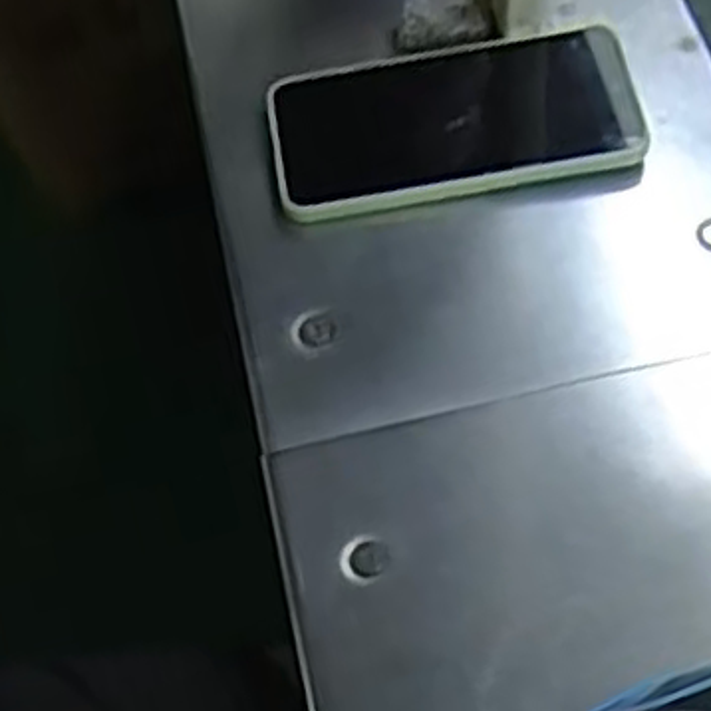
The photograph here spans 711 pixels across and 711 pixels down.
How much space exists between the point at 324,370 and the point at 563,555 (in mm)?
129

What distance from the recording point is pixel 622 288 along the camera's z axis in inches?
19.75

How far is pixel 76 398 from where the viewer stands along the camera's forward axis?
5.051 ft

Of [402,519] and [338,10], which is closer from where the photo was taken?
[402,519]

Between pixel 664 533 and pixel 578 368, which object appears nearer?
pixel 664 533

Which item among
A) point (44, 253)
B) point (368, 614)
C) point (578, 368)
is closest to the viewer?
point (368, 614)

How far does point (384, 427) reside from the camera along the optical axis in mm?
475

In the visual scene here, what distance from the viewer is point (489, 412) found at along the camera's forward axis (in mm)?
473

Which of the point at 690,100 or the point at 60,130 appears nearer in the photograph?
the point at 690,100

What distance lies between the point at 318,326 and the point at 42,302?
1.048 metres

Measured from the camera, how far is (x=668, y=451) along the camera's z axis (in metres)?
0.455

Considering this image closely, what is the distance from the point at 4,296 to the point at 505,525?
3.820 feet

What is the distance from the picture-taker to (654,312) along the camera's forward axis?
1.613ft

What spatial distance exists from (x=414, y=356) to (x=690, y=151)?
0.529 ft

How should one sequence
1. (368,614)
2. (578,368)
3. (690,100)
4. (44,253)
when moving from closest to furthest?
(368,614)
(578,368)
(690,100)
(44,253)

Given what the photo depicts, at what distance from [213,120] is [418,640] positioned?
27.7 cm

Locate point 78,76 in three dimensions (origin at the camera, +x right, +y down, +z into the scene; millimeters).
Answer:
(-316, -318, 1411)

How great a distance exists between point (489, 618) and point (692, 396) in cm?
12.5

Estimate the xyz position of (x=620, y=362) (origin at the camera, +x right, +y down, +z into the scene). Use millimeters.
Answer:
(108, 3, 481)

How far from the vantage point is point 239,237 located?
52.9cm

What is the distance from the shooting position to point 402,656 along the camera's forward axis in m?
0.420

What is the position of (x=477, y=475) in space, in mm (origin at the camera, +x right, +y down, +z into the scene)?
(47, 47, 457)

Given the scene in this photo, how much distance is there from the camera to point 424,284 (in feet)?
1.689
